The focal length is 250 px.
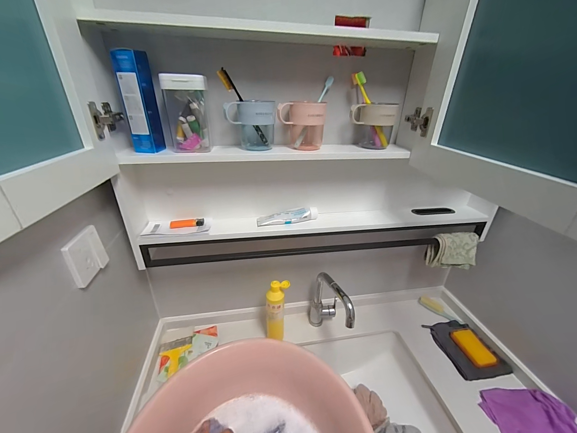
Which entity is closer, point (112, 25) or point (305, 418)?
point (112, 25)

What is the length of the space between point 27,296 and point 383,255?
1.00 metres

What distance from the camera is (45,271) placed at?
0.38m

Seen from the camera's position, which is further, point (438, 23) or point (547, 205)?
point (438, 23)

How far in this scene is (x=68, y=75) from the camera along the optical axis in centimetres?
37.7

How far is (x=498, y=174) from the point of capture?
397 millimetres

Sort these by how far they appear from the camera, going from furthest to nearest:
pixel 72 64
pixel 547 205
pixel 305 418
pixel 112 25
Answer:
pixel 305 418 → pixel 112 25 → pixel 72 64 → pixel 547 205

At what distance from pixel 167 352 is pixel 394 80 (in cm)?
98.9

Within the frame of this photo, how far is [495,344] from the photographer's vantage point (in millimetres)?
754

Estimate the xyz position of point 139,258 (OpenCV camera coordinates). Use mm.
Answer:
(-361, 102, 598)

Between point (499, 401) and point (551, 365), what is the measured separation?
6.37 inches

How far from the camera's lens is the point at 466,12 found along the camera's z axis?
0.43 m

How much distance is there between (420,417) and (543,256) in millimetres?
535

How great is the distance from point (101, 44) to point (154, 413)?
694 millimetres

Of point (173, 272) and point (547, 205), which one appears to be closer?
point (547, 205)

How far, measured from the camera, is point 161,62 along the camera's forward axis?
53.2cm

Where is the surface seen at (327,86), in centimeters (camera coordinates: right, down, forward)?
(9.1, -30.3, 57.4)

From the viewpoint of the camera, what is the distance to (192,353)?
0.74 m

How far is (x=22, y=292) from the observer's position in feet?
1.11

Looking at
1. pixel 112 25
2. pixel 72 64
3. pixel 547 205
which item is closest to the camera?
pixel 547 205

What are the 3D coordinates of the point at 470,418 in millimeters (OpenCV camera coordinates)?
(453, 502, 613)

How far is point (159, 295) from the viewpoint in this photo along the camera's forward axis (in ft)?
2.54

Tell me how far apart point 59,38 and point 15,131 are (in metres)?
0.15
